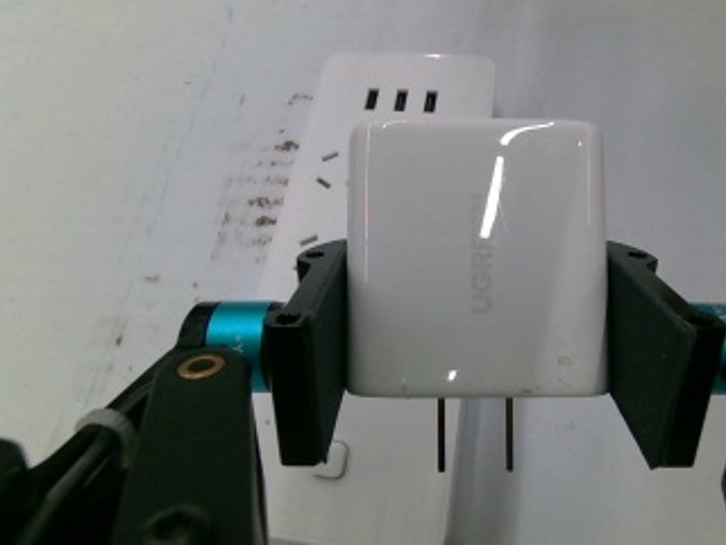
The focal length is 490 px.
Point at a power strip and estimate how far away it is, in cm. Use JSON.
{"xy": [384, 505], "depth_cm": 16.2}
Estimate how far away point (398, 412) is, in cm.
17.4
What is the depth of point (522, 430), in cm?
19.5
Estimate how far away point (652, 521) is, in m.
0.18
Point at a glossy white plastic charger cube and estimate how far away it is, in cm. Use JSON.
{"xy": [477, 253], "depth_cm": 7.8}
